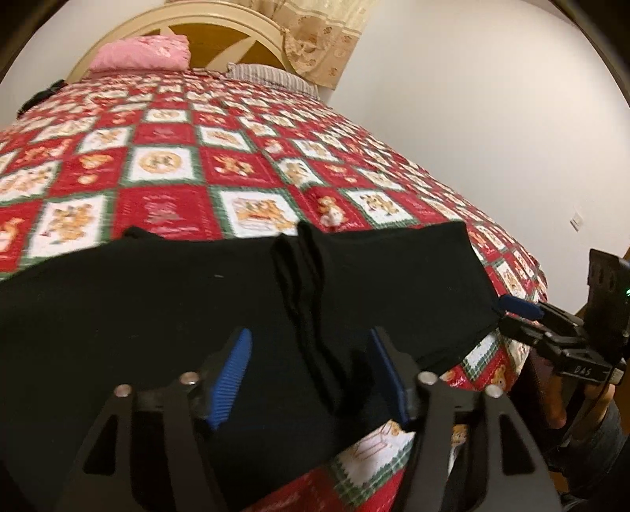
The depth of the pants at [165, 299] is eleven centimetres.
Given the point at [212, 179] and the point at [413, 105], the farther one from the lens is the point at [413, 105].
The point at [213, 453] is at a depth of eight centimetres.
Of the point at [392, 174] and the point at [437, 90], the shallower in depth is the point at [392, 174].
In the depth comparison of the point at [227, 327] and the point at [375, 112], the closer one is the point at [227, 327].
As the crow flies, the pants at [165, 299] to the point at [375, 112] is two hundred thirty-one centimetres.
